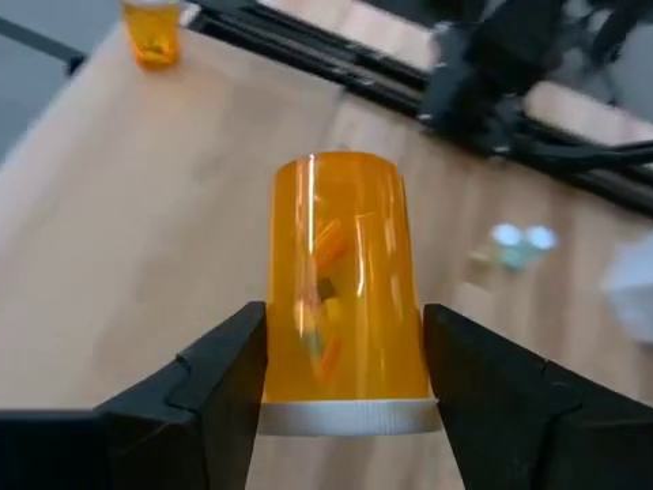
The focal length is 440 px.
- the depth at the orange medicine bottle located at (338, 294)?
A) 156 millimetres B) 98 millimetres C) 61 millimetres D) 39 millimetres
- B
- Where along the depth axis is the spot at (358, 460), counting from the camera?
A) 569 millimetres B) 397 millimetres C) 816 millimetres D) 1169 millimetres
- B
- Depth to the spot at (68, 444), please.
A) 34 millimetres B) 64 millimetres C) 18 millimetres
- A
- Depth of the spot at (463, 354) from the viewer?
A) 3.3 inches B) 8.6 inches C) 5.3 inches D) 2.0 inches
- A
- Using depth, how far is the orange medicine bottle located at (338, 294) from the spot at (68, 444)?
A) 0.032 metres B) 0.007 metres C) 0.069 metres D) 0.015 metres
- C
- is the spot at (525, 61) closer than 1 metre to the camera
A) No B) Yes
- B
